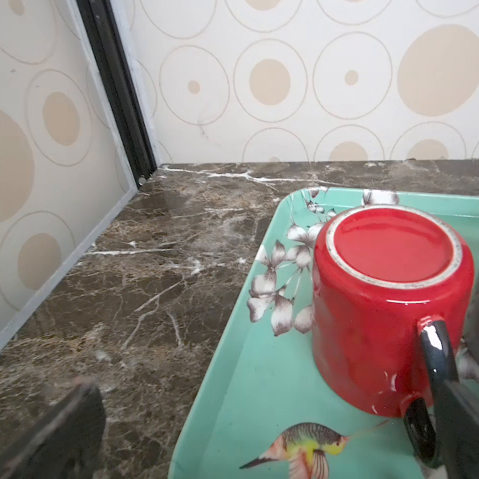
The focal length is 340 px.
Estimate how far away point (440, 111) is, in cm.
45.9
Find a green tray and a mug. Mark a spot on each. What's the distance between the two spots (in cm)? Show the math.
Green tray: pixel (263, 390), depth: about 21.4 cm
Mug: pixel (393, 271), depth: about 16.9 cm
Gap in the image plane: about 10.3 cm
Depth gap = 21.4 - 16.9 = 4.5 cm
Total distance = sqrt(gap in the image plane^2 + depth gap^2) = sqrt(10.3^2 + 4.5^2) = 11.2 cm
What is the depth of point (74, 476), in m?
0.082
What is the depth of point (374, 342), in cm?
17.3
